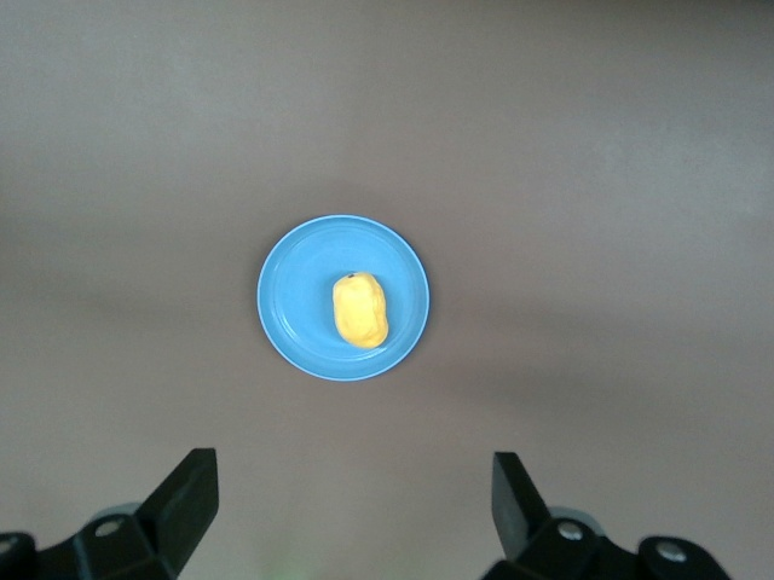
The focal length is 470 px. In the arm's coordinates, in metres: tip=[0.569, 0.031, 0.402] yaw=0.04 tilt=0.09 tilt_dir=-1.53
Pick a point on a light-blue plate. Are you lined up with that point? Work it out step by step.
Light-blue plate: at (331, 247)
Spot straight below the gripper: (377, 274)
Error right in the image ≈ -0.052 m
Error up in the image ≈ 0.033 m
Image right, in the arm's axes = (cos(yaw), sin(yaw)) = (cos(0.04), sin(0.04)) = (0.999, 0.040)
Image up, in the arm's axes = (-sin(yaw), cos(yaw)) = (-0.040, 0.999)
Move = error right × image right + error up × image up = -0.052 × (0.999, 0.040) + 0.033 × (-0.040, 0.999) = (-0.053, 0.031) m
New position = tip + move = (0.569, 0.031) + (-0.053, 0.031) = (0.516, 0.062) m
Length of the move = √((-0.053)² + 0.031²) = 0.061 m
Lined up (within 0.02 m)? 0.061 ≥ 0.02, so no
